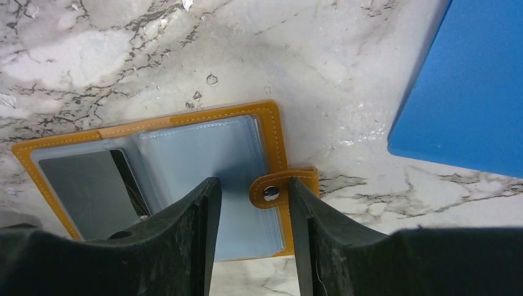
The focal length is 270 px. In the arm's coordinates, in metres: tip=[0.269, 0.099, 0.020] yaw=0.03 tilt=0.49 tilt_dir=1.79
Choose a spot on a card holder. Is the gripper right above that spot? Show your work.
Card holder: at (222, 143)
Spot straight below the gripper: (253, 182)
Offset right in the picture ~ -0.017 m
Offset up in the picture ~ 0.022 m
Picture right, in the arm's axes = (cos(yaw), sin(yaw)) = (cos(0.03), sin(0.03)) = (1.000, 0.030)
Picture up, in the arm's axes = (-sin(yaw), cos(yaw)) = (-0.030, 1.000)
Move = offset right * picture right + offset up * picture up = -0.017 * (1.000, 0.030) + 0.022 * (-0.030, 1.000) = (-0.018, 0.021) m
Target = tip + move = (0.269, 0.099) + (-0.018, 0.021) = (0.251, 0.120) m
Distance to move = sqrt((-0.018)**2 + 0.021**2) = 0.028 m
Lined up (within 0.02 m)? 0.028 >= 0.02, so no
